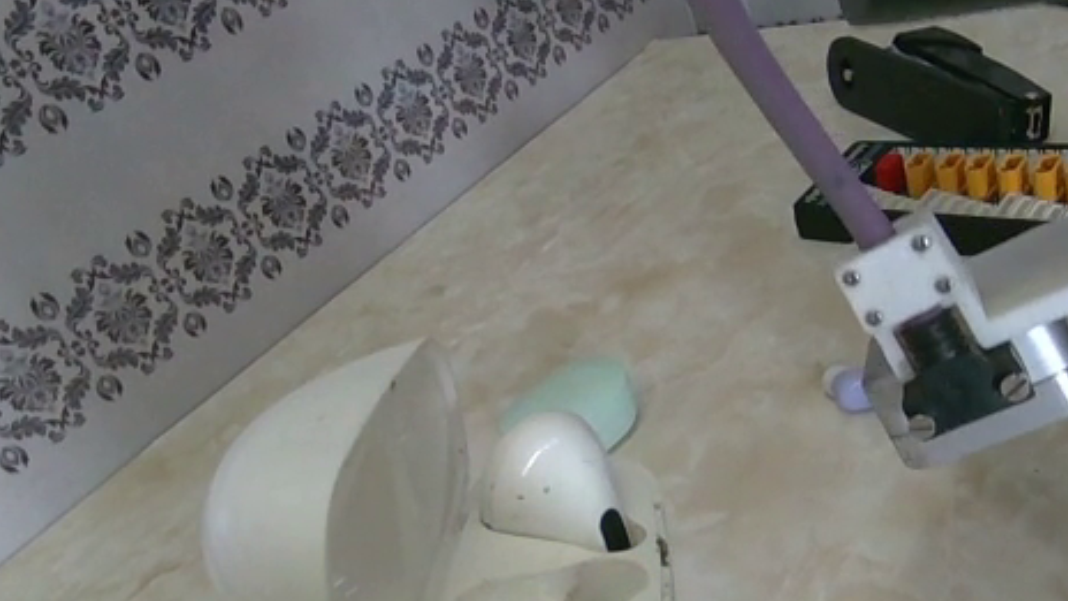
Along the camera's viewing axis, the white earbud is 86 millimeters out.
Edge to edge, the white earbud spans 12 millimeters.
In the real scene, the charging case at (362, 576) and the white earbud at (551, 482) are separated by 24 millimeters, point to point.
